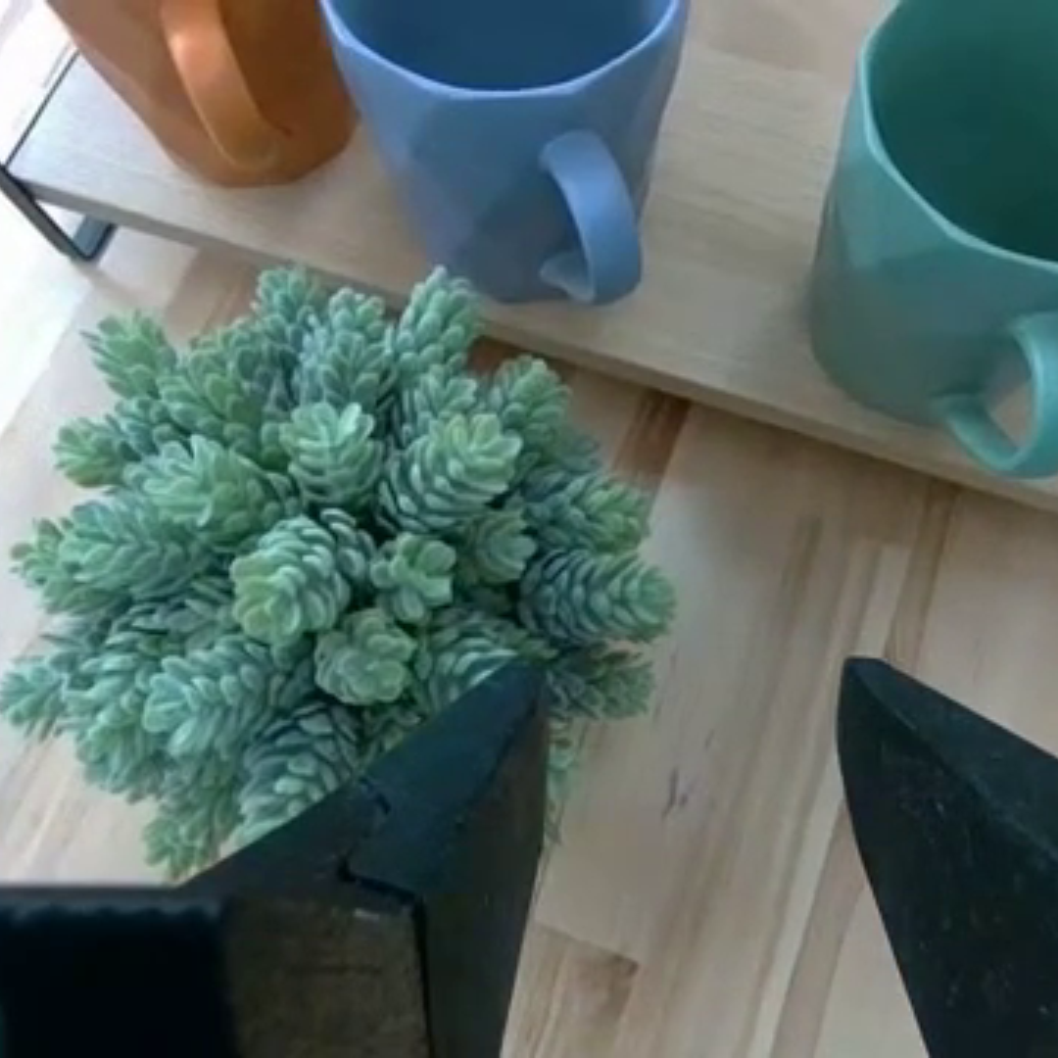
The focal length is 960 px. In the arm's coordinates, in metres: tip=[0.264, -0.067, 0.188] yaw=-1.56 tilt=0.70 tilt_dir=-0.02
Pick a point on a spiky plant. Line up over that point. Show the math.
Spiky plant: pixel (357, 533)
Going straight down, the gripper lands at: (637, 820)
Error right in the image ≈ -0.060 m
Error up in the image ≈ 0.046 m
Image right, in the arm's axes = (cos(yaw), sin(yaw)) = (cos(-1.56), sin(-1.56)) = (0.011, -1.000)
Image up, in the arm's axes = (-sin(yaw), cos(yaw)) = (1.000, 0.011)
Move = error right × image right + error up × image up = -0.060 × (0.011, -1.000) + 0.046 × (1.000, 0.011) = (0.045, 0.061) m
Goal = tip + move = (0.264, -0.067) + (0.045, 0.061) = (0.309, -0.006) m
Length of the move = √(0.045² + 0.061²) = 0.076 m
Lined up already (within 0.02 m)? 0.076 ≥ 0.02, so no
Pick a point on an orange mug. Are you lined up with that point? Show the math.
Orange mug: pixel (218, 63)
Going straight down, the gripper lands at: (637, 820)
Error right in the image ≈ -0.104 m
Error up in the image ≈ 0.165 m
Image right, in the arm's axes = (cos(yaw), sin(yaw)) = (cos(-1.56), sin(-1.56)) = (0.011, -1.000)
Image up, in the arm's axes = (-sin(yaw), cos(yaw)) = (1.000, 0.011)
Move = error right × image right + error up × image up = -0.104 × (0.011, -1.000) + 0.165 × (1.000, 0.011) = (0.164, 0.106) m
Goal = tip + move = (0.264, -0.067) + (0.164, 0.106) = (0.428, 0.039) m
Length of the move = √(0.164² + 0.106²) = 0.195 m
Lined up (within 0.02 m)? 0.195 ≥ 0.02, so no
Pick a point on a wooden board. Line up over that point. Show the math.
Wooden board: pixel (703, 339)
Going straight down, the gripper lands at: (637, 820)
Error right in the image ≈ 0.020 m
Error up in the image ≈ 0.140 m
Image right, in the arm's axes = (cos(yaw), sin(yaw)) = (cos(-1.56), sin(-1.56)) = (0.011, -1.000)
Image up, in the arm's axes = (-sin(yaw), cos(yaw)) = (1.000, 0.011)
Move = error right × image right + error up × image up = 0.020 × (0.011, -1.000) + 0.140 × (1.000, 0.011) = (0.140, -0.018) m
Goal = tip + move = (0.264, -0.067) + (0.140, -0.018) = (0.404, -0.085) m
Length of the move = √(0.140² + (-0.018)²) = 0.141 m
Lined up already (within 0.02 m)? 0.141 ≥ 0.02, so no
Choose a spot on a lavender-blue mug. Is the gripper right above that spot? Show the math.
Lavender-blue mug: pixel (533, 63)
Going straight down, the gripper lands at: (637, 820)
Error right in the image ≈ -0.034 m
Error up in the image ≈ 0.216 m
Image right, in the arm's axes = (cos(yaw), sin(yaw)) = (cos(-1.56), sin(-1.56)) = (0.011, -1.000)
Image up, in the arm's axes = (-sin(yaw), cos(yaw)) = (1.000, 0.011)
Move = error right × image right + error up × image up = -0.034 × (0.011, -1.000) + 0.216 × (1.000, 0.011) = (0.216, 0.036) m
Goal = tip + move = (0.264, -0.067) + (0.216, 0.036) = (0.480, -0.031) m
Length of the move = √(0.216² + 0.036²) = 0.219 m
Lined up (within 0.02 m)? 0.219 ≥ 0.02, so no
